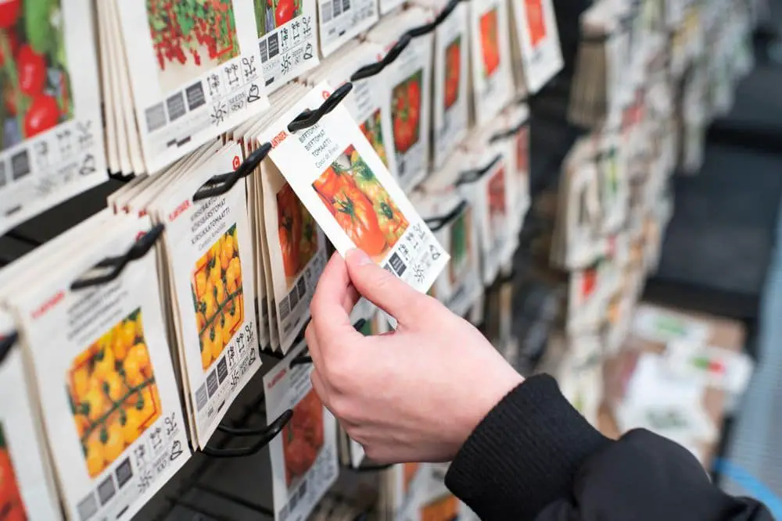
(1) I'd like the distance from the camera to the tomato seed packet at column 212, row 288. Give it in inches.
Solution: 25.8 in
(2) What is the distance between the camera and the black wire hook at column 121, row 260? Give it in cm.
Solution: 57.3 cm
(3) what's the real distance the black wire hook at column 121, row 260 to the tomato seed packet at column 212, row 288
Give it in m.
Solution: 0.088 m
